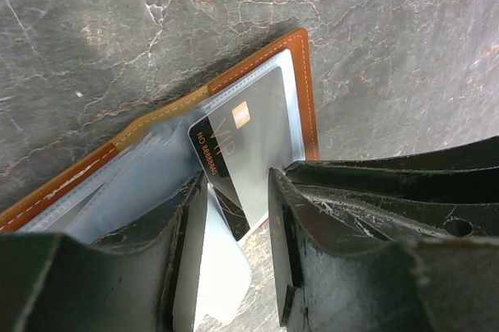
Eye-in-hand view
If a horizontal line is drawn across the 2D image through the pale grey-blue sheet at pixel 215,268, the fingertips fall above it.
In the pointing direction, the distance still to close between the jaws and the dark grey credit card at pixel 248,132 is 1.6 centimetres.
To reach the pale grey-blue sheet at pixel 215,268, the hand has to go left.
